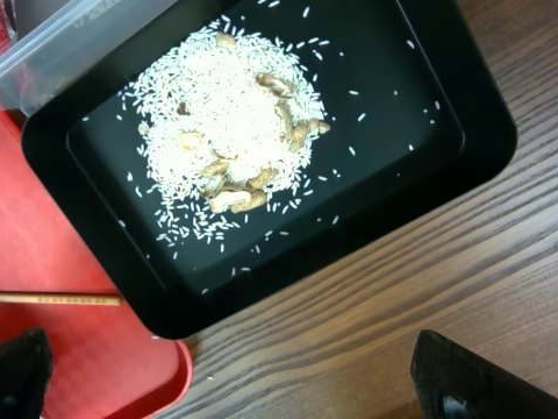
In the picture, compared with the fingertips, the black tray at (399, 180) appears higher.
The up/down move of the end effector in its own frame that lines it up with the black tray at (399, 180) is 21mm down.
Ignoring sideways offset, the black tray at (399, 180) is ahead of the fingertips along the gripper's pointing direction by 179mm.
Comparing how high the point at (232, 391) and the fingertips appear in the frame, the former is lower.
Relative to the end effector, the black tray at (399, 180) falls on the right.
